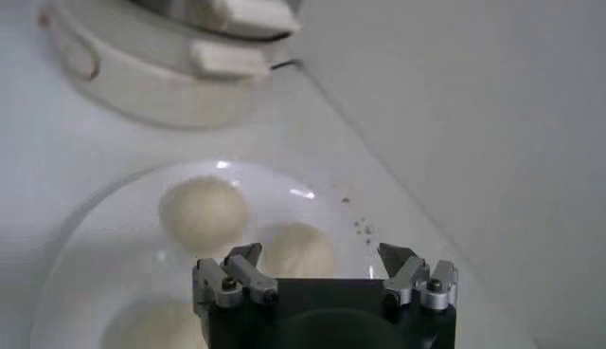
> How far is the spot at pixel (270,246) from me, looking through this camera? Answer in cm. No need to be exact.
36
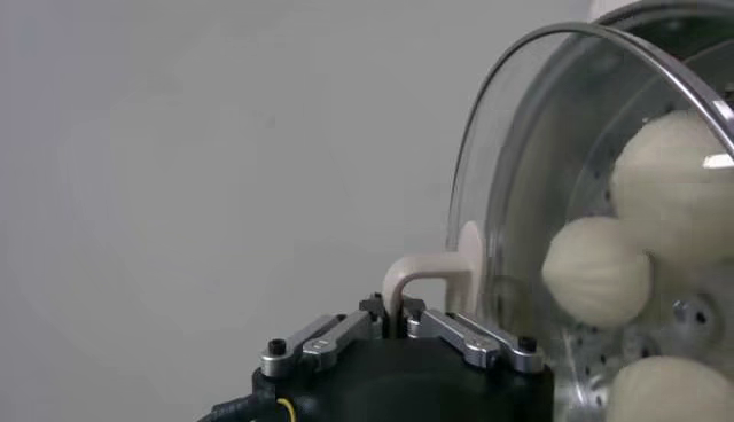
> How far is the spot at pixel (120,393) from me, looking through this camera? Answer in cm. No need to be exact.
50
